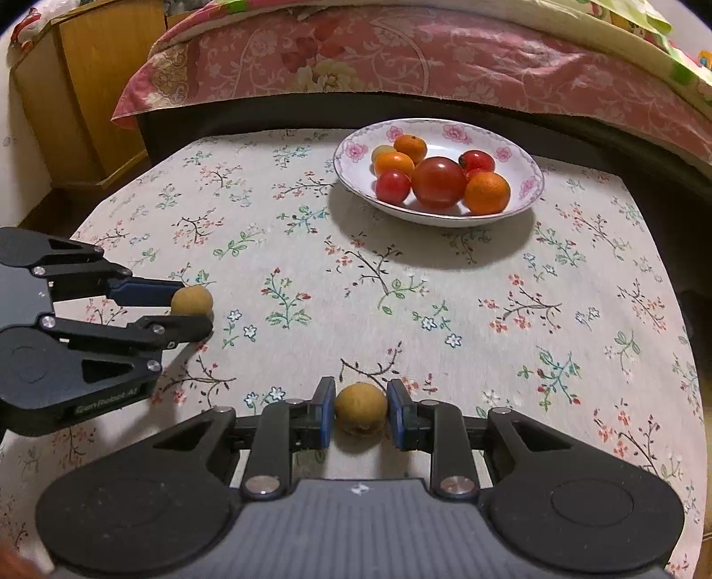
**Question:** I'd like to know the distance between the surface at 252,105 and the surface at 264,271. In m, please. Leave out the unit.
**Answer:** 0.270

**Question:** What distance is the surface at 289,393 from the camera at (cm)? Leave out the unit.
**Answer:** 16.9

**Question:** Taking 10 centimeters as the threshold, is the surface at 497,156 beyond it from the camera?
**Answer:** yes

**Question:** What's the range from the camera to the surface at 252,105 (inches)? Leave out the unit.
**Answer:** 13.6

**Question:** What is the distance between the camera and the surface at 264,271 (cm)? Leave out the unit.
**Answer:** 22.3

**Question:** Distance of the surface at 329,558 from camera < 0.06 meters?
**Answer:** yes

